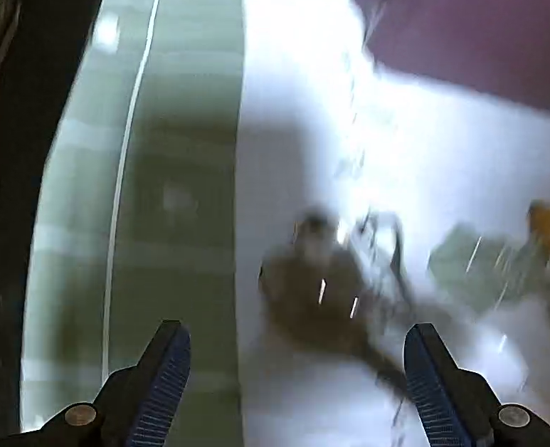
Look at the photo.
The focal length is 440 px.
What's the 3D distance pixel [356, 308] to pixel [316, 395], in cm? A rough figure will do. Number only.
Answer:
4
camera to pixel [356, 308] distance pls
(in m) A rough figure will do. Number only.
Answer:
0.18
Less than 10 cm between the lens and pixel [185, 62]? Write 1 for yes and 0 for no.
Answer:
0
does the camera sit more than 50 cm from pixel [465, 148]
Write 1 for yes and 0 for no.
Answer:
0
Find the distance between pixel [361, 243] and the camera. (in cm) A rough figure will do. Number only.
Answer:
19
